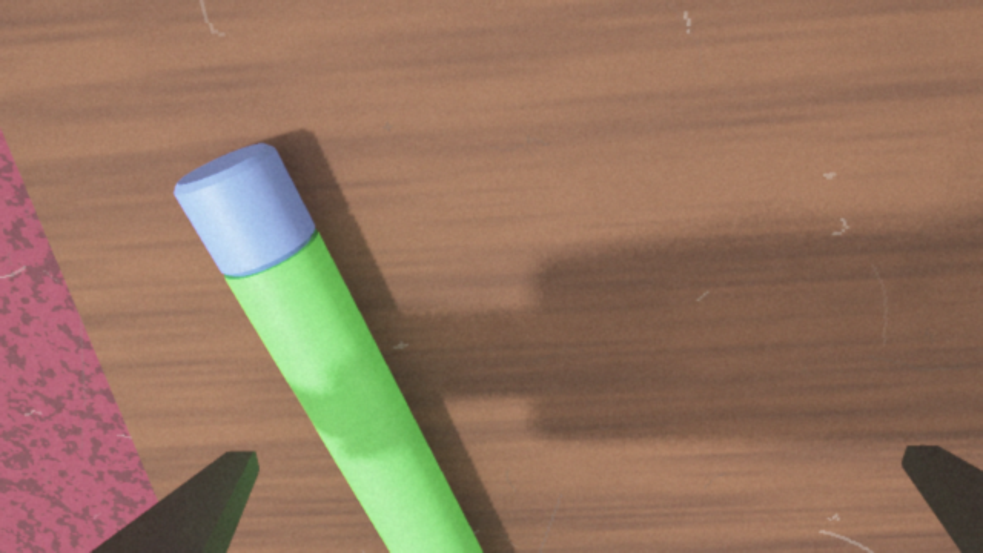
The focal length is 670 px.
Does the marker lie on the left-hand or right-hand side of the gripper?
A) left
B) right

A

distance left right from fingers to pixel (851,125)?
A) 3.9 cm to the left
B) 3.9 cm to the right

B

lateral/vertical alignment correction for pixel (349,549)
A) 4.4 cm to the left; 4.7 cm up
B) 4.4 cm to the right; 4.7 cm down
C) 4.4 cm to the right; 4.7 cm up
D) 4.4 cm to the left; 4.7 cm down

D

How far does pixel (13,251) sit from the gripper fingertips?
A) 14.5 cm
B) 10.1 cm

B

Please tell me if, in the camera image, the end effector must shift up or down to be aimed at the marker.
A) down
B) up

B

